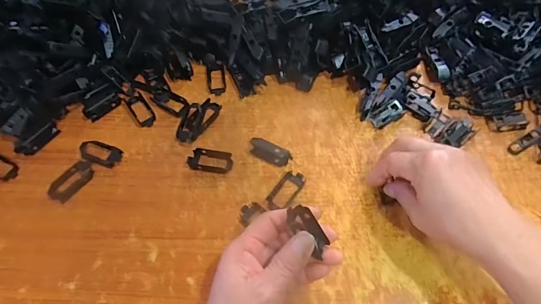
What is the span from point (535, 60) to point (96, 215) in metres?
0.529

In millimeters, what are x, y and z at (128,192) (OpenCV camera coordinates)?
(-154, 44, 390)

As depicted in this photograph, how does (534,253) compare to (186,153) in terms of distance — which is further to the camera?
(186,153)

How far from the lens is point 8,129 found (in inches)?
16.10

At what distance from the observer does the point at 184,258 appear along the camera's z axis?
13.86 inches

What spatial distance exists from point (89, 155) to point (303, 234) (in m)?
0.267

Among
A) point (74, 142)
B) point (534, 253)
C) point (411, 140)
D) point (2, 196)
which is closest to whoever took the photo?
point (534, 253)

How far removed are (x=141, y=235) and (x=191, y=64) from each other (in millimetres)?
234

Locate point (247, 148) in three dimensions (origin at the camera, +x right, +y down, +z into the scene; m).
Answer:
(-0.027, -0.004, 0.414)

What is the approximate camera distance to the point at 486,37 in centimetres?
45.5

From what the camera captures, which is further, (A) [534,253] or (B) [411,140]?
(B) [411,140]

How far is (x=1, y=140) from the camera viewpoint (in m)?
0.420

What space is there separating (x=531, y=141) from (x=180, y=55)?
0.430 meters

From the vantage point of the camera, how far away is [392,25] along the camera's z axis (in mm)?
470

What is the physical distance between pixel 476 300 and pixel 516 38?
1.029ft

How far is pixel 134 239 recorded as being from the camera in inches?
14.26

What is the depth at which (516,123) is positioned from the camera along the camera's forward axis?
42.0cm

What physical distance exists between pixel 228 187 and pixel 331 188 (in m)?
0.112

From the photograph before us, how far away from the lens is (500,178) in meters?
0.392

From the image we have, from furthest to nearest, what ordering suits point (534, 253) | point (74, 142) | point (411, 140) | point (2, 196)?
1. point (74, 142)
2. point (2, 196)
3. point (411, 140)
4. point (534, 253)

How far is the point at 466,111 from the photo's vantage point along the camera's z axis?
434 mm

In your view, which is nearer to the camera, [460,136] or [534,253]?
[534,253]

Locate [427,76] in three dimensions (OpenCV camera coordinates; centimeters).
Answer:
(20.5, -9.9, 46.8)
